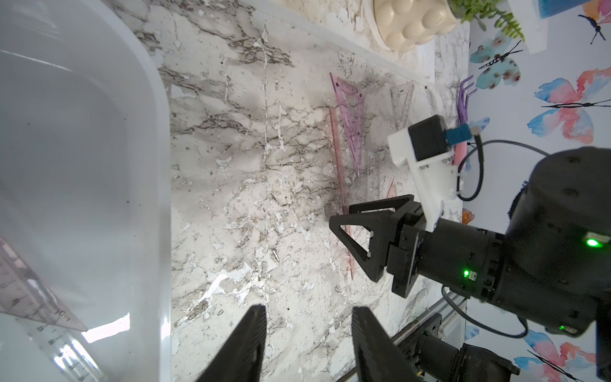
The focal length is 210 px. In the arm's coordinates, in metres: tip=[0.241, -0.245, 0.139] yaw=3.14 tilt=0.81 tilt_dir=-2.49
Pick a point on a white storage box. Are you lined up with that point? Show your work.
White storage box: pixel (164, 165)
Going straight down, the gripper lands at: (217, 254)
Error right in the image ≈ -0.046 m
Error up in the image ≈ 0.065 m
Image right, in the arm's axes = (cos(yaw), sin(yaw)) = (cos(3.14), sin(3.14)) = (-1.000, 0.002)
Image up, in the arm's axes = (-sin(yaw), cos(yaw)) = (-0.002, -1.000)
Move = error right × image right + error up × image up = -0.046 × (-1.000, 0.002) + 0.065 × (-0.002, -1.000) = (0.046, -0.065) m
New position = tip + move = (0.241, -0.245) + (0.046, -0.065) = (0.287, -0.310) m
Distance to move = √(0.046² + (-0.065)²) = 0.080 m
Lined up (within 0.02 m)? 0.080 ≥ 0.02, so no
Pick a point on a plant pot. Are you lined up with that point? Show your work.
Plant pot: pixel (406, 23)
Going straight down, the gripper lands at: (217, 254)
Error right in the image ≈ 0.212 m
Error up in the image ≈ 0.252 m
Image right, in the arm's axes = (cos(yaw), sin(yaw)) = (cos(3.14), sin(3.14)) = (-1.000, 0.002)
Image up, in the arm's axes = (-sin(yaw), cos(yaw)) = (-0.002, -1.000)
Move = error right × image right + error up × image up = 0.212 × (-1.000, 0.002) + 0.252 × (-0.002, -1.000) = (-0.213, -0.252) m
New position = tip + move = (0.241, -0.245) + (-0.213, -0.252) = (0.028, -0.497) m
Distance to move = √((-0.213)² + (-0.252)²) = 0.330 m
Lined up (within 0.02 m)? 0.330 ≥ 0.02, so no
